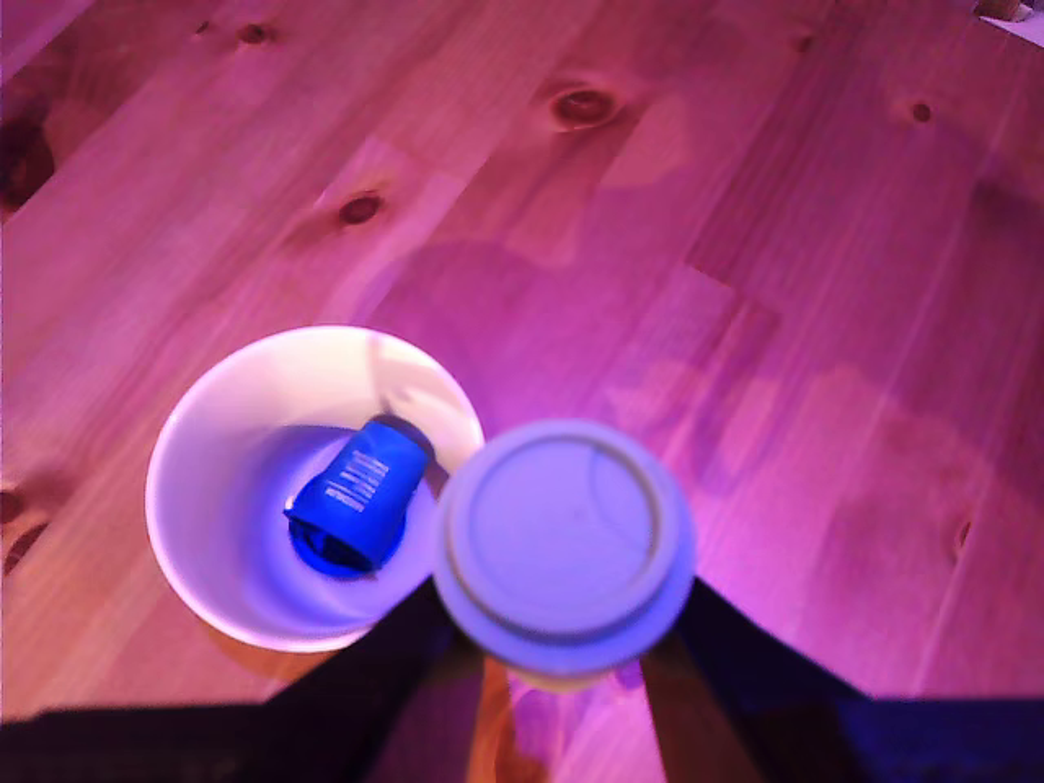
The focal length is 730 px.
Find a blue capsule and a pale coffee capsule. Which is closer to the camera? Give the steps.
Blue capsule: at (359, 493), depth ~ 21.2 cm
Pale coffee capsule: at (563, 547), depth ~ 8.7 cm
Comparison: 8.7 < 21.2
Closer: pale coffee capsule
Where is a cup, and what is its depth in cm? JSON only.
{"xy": [212, 424], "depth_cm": 19.4}
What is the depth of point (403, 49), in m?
0.323
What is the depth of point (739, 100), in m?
0.329
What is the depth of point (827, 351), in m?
0.291
